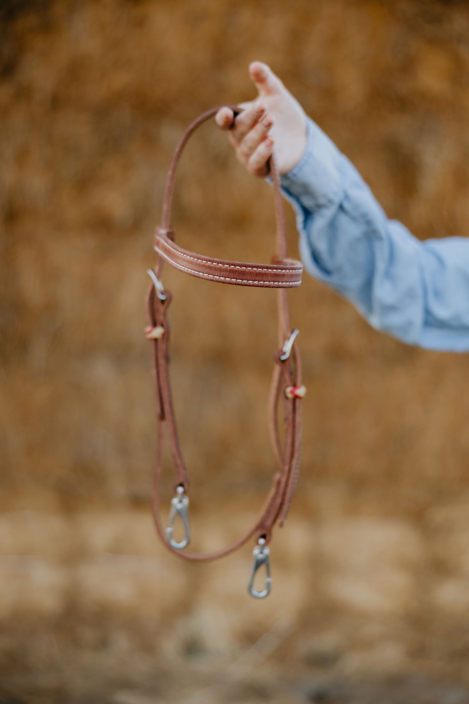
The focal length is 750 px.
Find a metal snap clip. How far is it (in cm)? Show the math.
Pixel: (184, 517)
Edge pixels: (178, 549), (180, 486)
Apparent size = √((180 − 178)² + (549 − 486)²) = 63 px
Real size ≈ 7.6 cm
Depth = focal length × real size ÷ apparent size = 750 × 7.6 ÷ 63 = 90.5 cm
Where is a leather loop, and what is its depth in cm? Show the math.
Pixel: (280, 375)
Edge pixels: (210, 111), (242, 544)
Apparent size = √((242 − 210)² + (544 − 111)²) = 434 px
Real size ≈ 50.8 cm
Depth = focal length × real size ÷ apparent size = 750 × 50.8 ÷ 434 = 87.8 cm
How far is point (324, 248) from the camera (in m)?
0.99
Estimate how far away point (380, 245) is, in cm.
99.4
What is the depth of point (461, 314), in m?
1.04
